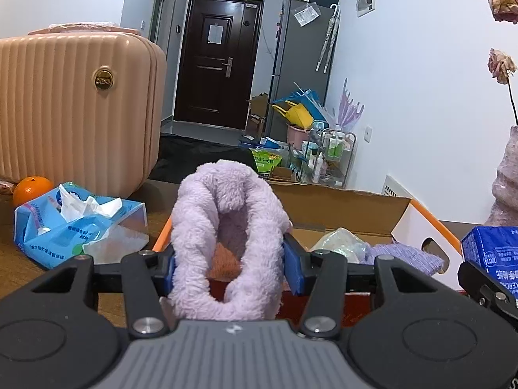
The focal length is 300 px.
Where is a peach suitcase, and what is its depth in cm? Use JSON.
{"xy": [71, 104], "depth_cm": 33.0}
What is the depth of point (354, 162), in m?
1.876
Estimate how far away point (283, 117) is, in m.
2.838
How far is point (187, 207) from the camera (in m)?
0.134
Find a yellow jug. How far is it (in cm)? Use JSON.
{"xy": [299, 116], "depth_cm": 248.9}
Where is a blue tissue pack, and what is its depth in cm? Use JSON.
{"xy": [65, 239], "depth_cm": 23.9}
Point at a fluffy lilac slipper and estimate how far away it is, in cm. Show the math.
Position in the image: (224, 203)
Edge pixels: (171, 238), (281, 242)
Size in pixels = sqrt((281 - 171)**2 + (242 - 238)**2) = 110 px
Actual size ~ 4.9 cm
Distance from the camera = focal length * actual size / size in pixels = 300 * 4.9 / 110 = 13.4 cm
